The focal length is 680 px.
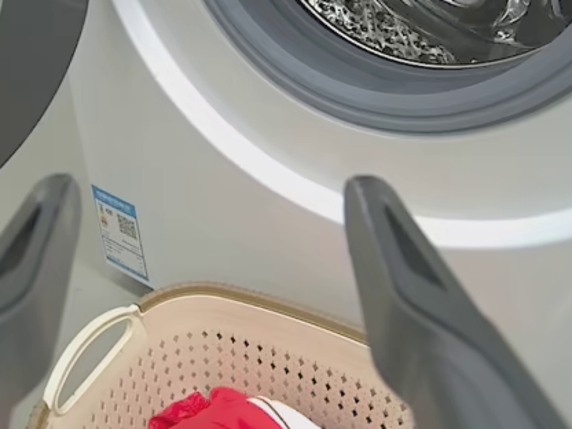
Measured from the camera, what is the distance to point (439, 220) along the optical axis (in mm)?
483

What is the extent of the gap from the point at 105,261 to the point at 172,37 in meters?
0.299

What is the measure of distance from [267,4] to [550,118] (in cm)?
22.7

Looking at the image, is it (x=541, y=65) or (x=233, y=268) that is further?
(x=233, y=268)

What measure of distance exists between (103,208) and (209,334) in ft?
0.624

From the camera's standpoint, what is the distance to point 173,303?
558mm

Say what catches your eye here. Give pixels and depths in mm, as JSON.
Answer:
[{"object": "door", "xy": [35, 94], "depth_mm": 483}, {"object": "basket", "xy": [165, 388], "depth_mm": 590}]

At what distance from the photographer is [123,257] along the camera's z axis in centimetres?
70.5

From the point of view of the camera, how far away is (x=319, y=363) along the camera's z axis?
1.823 ft

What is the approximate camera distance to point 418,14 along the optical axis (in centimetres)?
78.5

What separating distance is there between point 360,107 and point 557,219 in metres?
0.140

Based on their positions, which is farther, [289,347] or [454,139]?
[289,347]

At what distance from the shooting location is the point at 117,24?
529mm

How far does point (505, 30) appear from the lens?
75.2 cm

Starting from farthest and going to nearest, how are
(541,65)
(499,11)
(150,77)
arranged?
(499,11)
(150,77)
(541,65)

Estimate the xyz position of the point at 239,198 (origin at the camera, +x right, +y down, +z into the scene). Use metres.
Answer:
(-0.040, -0.013, 0.554)

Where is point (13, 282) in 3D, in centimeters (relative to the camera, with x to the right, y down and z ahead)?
(-3.4, 0.9, 8.1)

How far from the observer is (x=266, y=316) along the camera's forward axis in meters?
0.557
